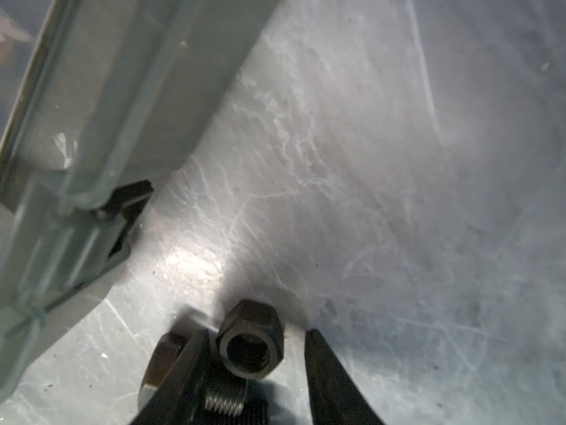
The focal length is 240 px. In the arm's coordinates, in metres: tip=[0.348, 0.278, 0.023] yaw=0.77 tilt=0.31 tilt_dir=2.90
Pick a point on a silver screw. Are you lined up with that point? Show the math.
Silver screw: at (224, 399)
Spot straight below the gripper: (255, 338)
Error right in the image ≈ -0.011 m
Error up in the image ≈ -0.020 m
Image right, in the arm's axes = (cos(yaw), sin(yaw)) = (cos(0.77), sin(0.77)) = (0.718, 0.696)
Image up, in the arm's axes = (-sin(yaw), cos(yaw)) = (-0.696, 0.718)
Move = error right × image right + error up × image up = -0.011 × (0.718, 0.696) + (-0.020) × (-0.696, 0.718) = (0.006, -0.022) m
New position = tip + move = (0.348, 0.278) + (0.006, -0.022) = (0.354, 0.256) m
Distance to move = √(0.006² + (-0.022)²) = 0.023 m
Lined up (within 0.02 m)? 0.023 ≥ 0.02, so no
